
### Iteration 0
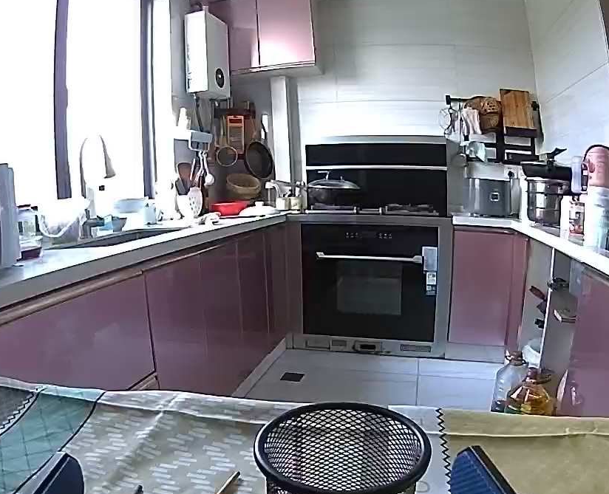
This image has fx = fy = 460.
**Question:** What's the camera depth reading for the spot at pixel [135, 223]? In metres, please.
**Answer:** 1.97 m


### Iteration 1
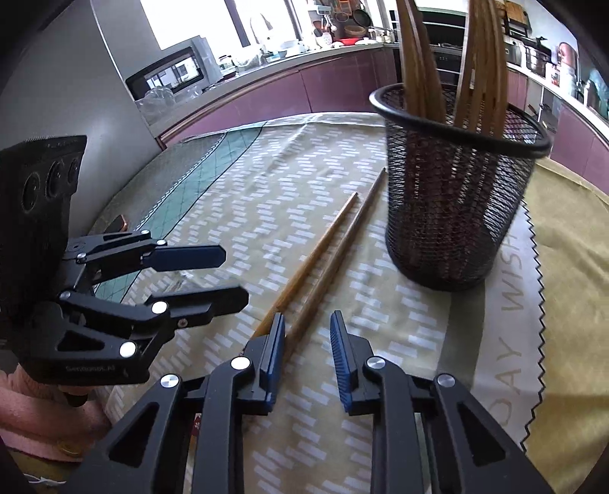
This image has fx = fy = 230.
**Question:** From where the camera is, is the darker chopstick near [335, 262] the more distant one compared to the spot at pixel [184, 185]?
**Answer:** nope

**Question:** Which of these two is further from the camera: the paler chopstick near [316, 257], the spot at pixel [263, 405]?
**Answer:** the paler chopstick near [316, 257]

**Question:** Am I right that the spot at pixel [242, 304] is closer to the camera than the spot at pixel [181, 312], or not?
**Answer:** nope


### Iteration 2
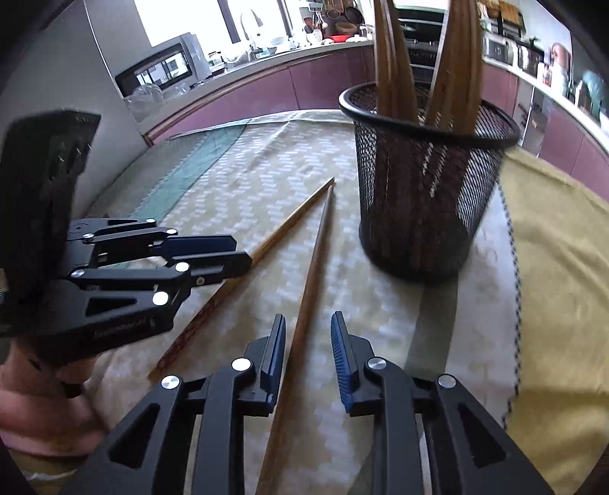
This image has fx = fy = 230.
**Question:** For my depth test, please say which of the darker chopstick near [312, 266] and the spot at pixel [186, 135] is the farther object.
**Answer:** the spot at pixel [186, 135]

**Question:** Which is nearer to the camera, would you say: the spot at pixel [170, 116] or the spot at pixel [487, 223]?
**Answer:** the spot at pixel [487, 223]

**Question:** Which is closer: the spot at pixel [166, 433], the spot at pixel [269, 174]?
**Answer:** the spot at pixel [166, 433]

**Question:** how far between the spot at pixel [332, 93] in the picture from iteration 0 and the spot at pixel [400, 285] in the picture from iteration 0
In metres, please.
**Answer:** 1.34 m

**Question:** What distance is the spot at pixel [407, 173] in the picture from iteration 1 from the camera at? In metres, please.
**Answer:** 0.09 m

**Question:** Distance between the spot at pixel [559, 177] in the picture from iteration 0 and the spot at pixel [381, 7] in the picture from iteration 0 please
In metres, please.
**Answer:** 1.66 m

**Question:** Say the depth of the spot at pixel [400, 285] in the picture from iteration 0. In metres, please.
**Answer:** 2.39 m

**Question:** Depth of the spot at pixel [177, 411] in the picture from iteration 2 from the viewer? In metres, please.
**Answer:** 0.05 m

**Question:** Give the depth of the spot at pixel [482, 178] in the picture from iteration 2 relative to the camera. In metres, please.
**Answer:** 0.07 m

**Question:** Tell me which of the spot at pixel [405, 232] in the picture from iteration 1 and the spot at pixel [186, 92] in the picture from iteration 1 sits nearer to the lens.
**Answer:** the spot at pixel [405, 232] in the picture from iteration 1

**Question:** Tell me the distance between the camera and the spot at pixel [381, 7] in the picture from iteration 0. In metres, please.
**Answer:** 2.70 m

